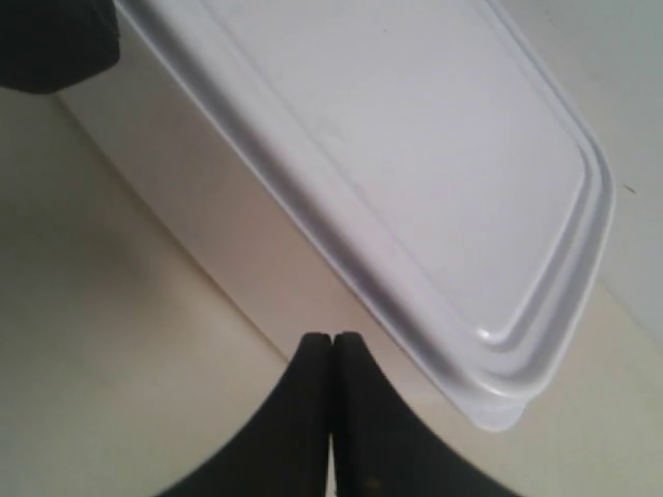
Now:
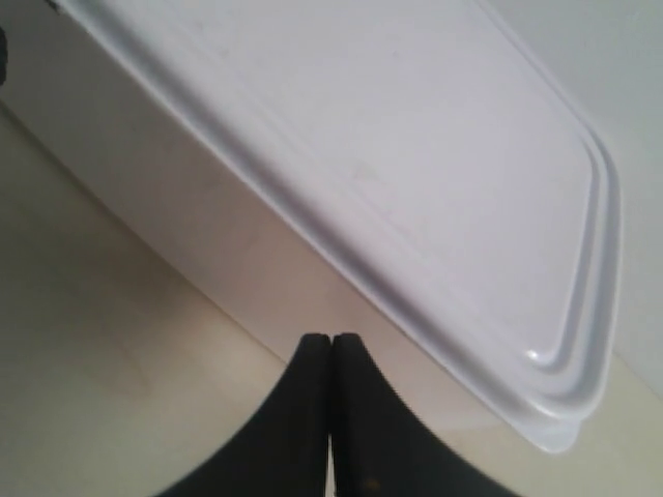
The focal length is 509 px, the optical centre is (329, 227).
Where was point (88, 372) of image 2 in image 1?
[207, 276]
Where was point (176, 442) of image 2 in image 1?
[273, 337]
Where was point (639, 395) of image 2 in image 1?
[652, 347]
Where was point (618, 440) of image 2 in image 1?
[631, 383]
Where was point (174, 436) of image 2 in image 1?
[271, 332]
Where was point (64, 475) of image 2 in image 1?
[194, 351]
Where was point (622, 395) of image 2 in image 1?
[636, 345]
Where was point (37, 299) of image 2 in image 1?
[167, 216]
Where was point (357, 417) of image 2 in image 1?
on the gripper
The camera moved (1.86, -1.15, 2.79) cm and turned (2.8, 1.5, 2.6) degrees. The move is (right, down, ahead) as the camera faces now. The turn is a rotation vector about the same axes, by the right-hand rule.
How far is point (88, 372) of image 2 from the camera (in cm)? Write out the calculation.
Same point in image 1: (207, 276)
Lens distortion: small
Without the rotation = (207, 276) rotated by (-2.8, -1.5, -2.6) degrees = (195, 308)
Shift in x = 195 - 88 = 107 px
Pixels from centre = 195 - 329 = -134 px
Depth = (focal length * move right - pixels from centre * move ahead) / shift = (509 * 1.86 - (-134) * 2.79) / 107 = (946.74 - (-373.86)) / 107 = 1320.6 / 107 = 12.3 cm
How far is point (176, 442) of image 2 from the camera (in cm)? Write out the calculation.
Same point in image 1: (273, 337)
Lens distortion: small
Without the rotation = (273, 337) rotated by (-2.8, -1.5, -2.6) degrees = (264, 367)
Shift in x = 264 - 176 = 88 px
Pixels from centre = 264 - 329 = -65 px
Depth = (focal length * move right - pixels from centre * move ahead) / shift = (509 * 1.86 - (-65) * 2.79) / 88 = (946.74 - (-181.35)) / 88 = 1128.09 / 88 = 12.8 cm
